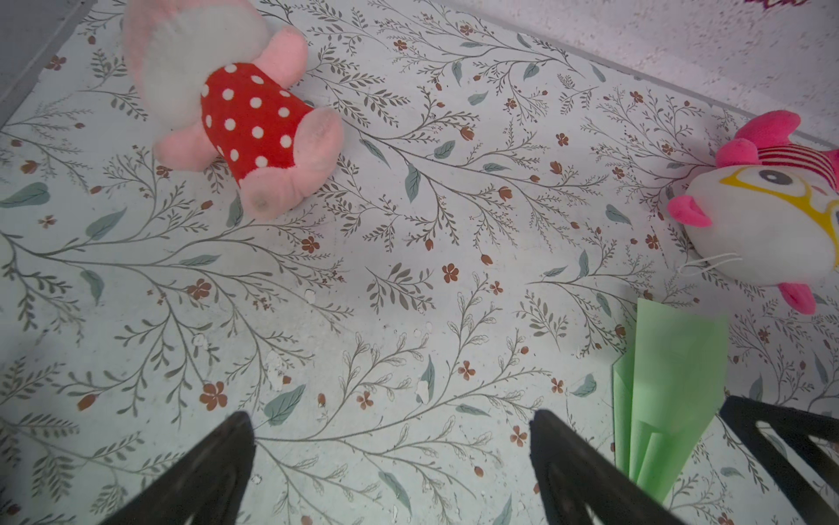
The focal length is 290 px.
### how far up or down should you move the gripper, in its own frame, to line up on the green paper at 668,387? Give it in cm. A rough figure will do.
It's 12 centimeters down.

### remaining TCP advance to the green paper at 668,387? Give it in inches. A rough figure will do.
Roughly 5 inches.

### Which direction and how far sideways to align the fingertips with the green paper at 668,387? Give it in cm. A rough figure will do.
That's 24 centimeters to the right.

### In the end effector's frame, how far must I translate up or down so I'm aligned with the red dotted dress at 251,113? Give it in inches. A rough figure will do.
Shift 3 inches up.

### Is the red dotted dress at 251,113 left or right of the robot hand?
Confirmed: left.

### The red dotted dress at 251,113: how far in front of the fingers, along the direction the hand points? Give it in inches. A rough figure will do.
Looks like 7 inches.

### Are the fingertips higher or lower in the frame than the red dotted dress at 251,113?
The fingertips are lower in the frame.

